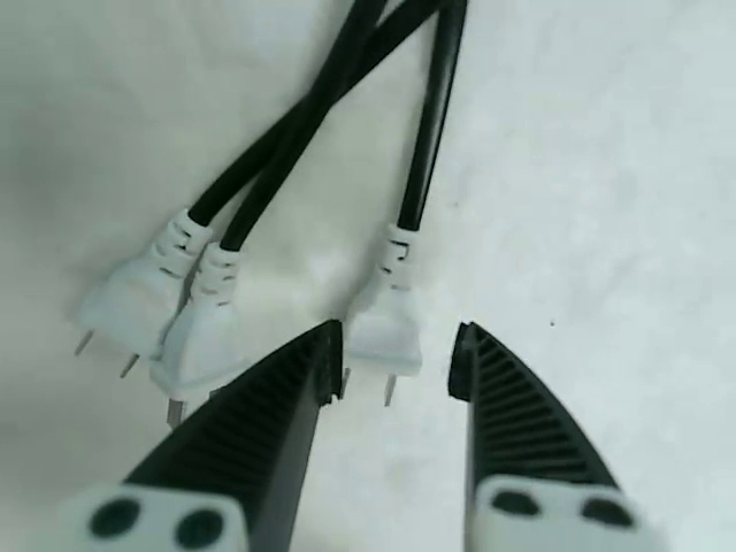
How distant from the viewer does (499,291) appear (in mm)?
134

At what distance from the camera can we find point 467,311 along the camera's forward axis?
138 mm

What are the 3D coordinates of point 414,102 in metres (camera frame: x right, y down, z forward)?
(0.011, -0.035, 0.110)

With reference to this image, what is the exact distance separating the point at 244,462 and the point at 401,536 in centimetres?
12.9

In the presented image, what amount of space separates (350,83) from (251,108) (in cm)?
2.2

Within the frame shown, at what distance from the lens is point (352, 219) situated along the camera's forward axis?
0.125 meters

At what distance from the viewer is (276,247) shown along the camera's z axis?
0.425ft

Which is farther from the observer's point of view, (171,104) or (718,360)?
(718,360)

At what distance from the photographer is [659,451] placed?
16.4cm

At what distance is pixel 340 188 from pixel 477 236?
3.5 cm

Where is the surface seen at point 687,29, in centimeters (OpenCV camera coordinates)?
(6.3, -4.6, 10.0)

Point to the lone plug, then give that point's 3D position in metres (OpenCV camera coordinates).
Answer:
(385, 328), at (0.006, 0.015, 0.133)

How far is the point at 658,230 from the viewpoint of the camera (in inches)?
4.85

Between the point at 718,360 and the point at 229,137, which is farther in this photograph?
the point at 718,360

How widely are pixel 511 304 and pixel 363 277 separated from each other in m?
0.039

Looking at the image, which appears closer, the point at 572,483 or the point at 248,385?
the point at 572,483

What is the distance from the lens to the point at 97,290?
133mm

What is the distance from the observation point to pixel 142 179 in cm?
12.1
